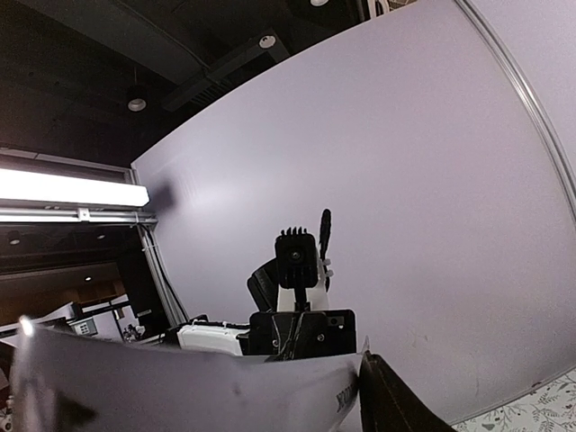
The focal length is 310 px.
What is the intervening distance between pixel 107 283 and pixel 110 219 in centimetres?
523.9

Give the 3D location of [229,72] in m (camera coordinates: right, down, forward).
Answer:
(-0.562, -1.342, 2.668)

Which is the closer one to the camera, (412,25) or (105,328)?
(412,25)

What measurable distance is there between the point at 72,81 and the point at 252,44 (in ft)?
5.290

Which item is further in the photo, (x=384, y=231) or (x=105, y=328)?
(x=105, y=328)

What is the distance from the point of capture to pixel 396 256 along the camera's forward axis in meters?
0.616

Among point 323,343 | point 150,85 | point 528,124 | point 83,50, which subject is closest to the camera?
point 323,343

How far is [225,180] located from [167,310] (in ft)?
1.302

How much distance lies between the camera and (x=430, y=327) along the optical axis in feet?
1.920

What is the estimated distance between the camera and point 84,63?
1865 mm

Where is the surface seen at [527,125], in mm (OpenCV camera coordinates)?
(530, -196, 519)

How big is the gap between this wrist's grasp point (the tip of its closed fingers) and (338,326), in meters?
0.193

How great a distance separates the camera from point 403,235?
2.010 feet

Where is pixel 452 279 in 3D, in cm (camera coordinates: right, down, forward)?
(34.3, 13.8, 57.4)

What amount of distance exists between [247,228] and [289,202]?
0.122m

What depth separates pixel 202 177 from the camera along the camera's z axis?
775mm

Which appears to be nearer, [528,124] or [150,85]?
[528,124]

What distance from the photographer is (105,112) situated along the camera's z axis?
2.509 meters

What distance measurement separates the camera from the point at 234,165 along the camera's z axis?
74.5 centimetres

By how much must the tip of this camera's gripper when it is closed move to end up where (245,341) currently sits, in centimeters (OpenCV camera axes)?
(-6.1, 12.2, 29.9)

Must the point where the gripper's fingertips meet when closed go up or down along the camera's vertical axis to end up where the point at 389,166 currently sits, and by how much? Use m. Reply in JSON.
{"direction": "up", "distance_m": 0.154}

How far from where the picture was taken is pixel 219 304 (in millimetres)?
754

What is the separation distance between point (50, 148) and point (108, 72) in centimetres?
111.3

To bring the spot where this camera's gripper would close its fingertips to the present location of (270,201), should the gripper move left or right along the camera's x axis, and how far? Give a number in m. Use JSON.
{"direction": "left", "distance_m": 0.045}

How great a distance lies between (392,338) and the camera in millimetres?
611

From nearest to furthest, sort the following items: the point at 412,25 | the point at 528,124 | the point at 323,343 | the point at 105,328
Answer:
the point at 323,343, the point at 528,124, the point at 412,25, the point at 105,328

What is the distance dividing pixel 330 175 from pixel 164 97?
8.870 ft
